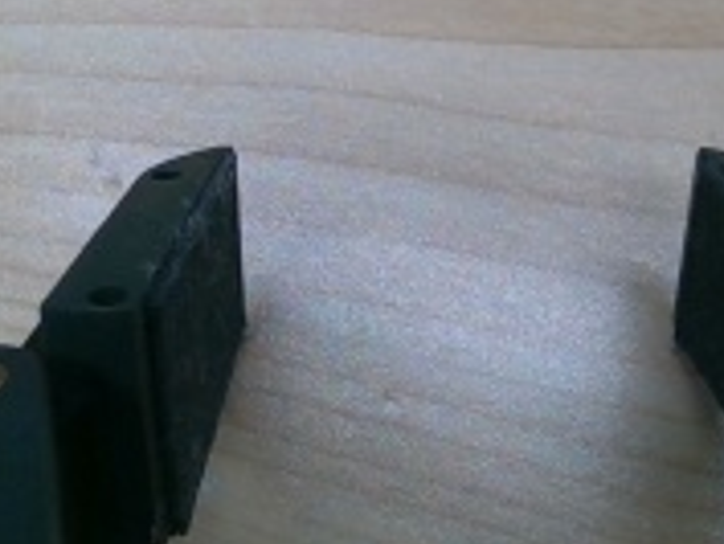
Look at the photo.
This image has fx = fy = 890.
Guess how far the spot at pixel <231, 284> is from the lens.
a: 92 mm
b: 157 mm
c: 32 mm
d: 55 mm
a
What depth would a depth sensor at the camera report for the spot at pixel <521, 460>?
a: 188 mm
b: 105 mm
b
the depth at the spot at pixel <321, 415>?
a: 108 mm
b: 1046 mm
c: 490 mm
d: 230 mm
a
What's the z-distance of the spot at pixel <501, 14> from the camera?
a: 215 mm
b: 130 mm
b
